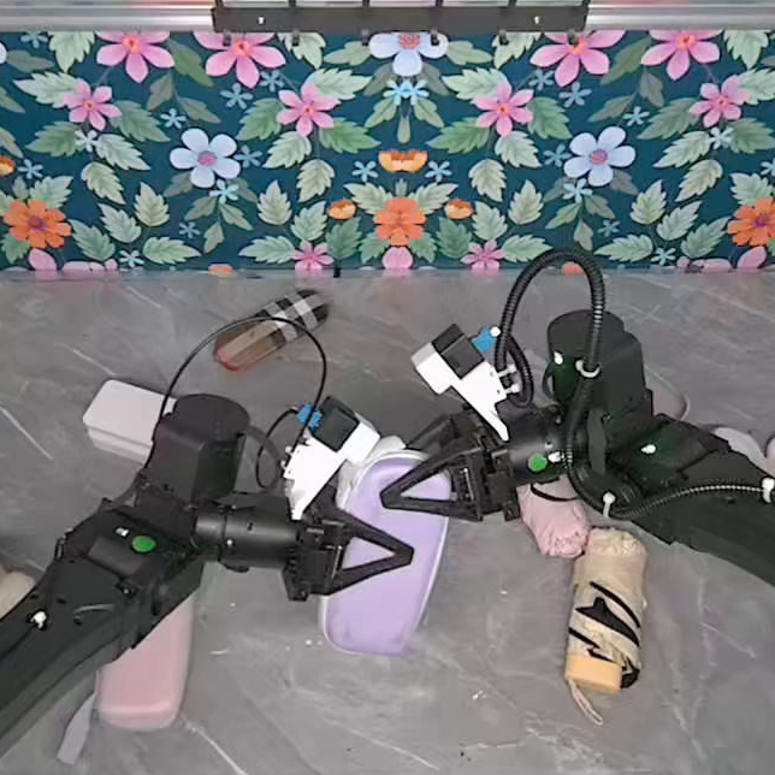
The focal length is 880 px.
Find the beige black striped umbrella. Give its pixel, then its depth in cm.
(613, 566), 91.2 cm
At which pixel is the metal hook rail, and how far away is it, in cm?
(290, 19), 93.6 cm
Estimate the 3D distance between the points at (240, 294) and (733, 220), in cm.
68.1
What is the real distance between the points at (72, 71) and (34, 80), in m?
0.050
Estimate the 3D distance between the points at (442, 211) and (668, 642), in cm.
60.4
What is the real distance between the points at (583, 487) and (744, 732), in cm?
37.7
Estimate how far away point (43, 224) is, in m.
1.203
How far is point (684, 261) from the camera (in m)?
1.256
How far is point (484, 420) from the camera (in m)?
0.681
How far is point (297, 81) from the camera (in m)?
1.040
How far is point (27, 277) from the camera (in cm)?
124.8
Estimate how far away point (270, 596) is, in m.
0.935
